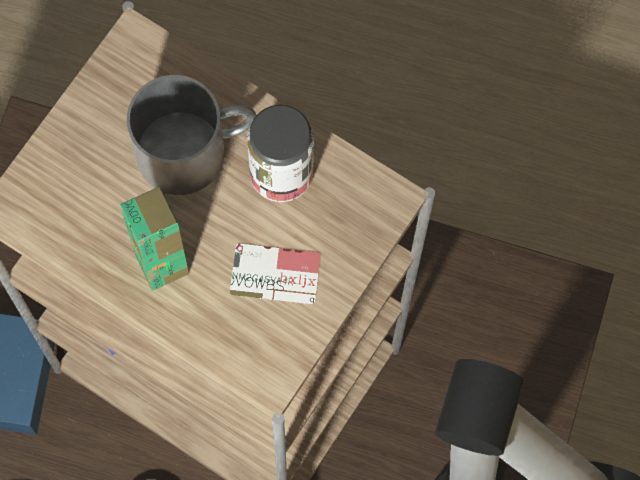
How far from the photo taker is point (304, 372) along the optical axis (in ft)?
5.981

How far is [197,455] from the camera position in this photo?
2.493 metres

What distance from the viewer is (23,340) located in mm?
2484

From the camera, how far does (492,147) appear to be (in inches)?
129.27

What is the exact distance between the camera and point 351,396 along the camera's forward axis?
2519mm

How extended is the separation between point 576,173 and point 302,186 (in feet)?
4.934

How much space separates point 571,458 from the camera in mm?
1994

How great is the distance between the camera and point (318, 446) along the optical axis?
249.8 centimetres

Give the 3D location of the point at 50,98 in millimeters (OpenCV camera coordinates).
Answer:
(-484, -254, 3302)

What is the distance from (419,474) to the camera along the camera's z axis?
8.221 feet

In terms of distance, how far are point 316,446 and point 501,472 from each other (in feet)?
0.904

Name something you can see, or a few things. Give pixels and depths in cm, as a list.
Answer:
- mug (180, 132): 188.9 cm
- jar (280, 153): 175.9 cm

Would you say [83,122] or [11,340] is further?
[11,340]

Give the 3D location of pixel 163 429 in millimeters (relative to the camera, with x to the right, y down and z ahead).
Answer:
(-213, 258, 2503)

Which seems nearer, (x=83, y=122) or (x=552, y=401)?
(x=83, y=122)

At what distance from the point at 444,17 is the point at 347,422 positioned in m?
1.076

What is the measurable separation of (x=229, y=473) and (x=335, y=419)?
0.531 ft

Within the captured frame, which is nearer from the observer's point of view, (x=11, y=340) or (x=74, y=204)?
(x=74, y=204)
